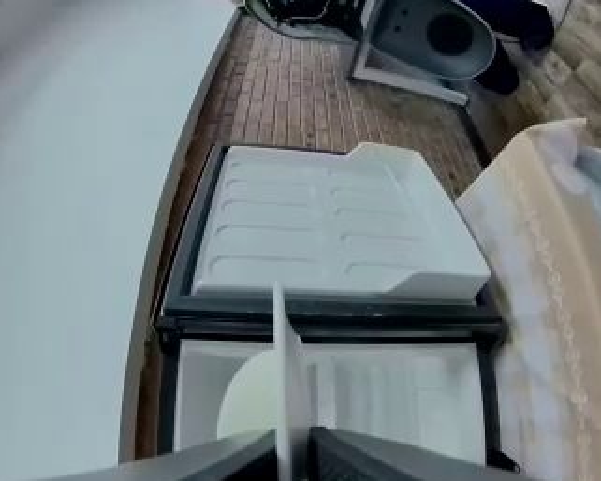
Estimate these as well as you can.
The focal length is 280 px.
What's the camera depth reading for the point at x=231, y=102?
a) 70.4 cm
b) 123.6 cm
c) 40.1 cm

b

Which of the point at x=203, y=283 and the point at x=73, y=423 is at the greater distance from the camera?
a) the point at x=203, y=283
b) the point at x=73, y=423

b

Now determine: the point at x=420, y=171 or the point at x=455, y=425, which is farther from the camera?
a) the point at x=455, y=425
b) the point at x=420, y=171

b

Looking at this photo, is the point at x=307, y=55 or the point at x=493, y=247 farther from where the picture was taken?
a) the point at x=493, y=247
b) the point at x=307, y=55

b

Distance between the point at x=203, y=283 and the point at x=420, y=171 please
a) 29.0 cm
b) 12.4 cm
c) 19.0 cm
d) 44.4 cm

d

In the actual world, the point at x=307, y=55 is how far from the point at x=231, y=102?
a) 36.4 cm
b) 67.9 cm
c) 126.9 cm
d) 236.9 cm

b

